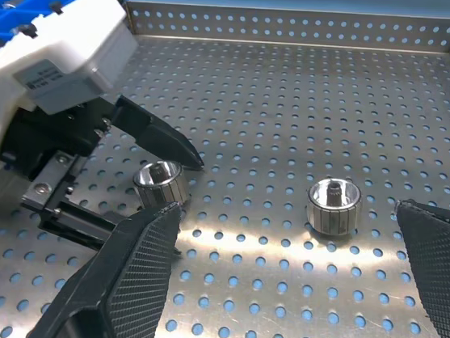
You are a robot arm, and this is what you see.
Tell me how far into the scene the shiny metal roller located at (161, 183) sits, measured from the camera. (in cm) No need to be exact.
23 cm
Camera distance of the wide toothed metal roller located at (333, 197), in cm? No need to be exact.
22 cm
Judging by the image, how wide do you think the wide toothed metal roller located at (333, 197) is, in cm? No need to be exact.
4 cm
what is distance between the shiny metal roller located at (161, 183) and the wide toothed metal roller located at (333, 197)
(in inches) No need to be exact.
5 in
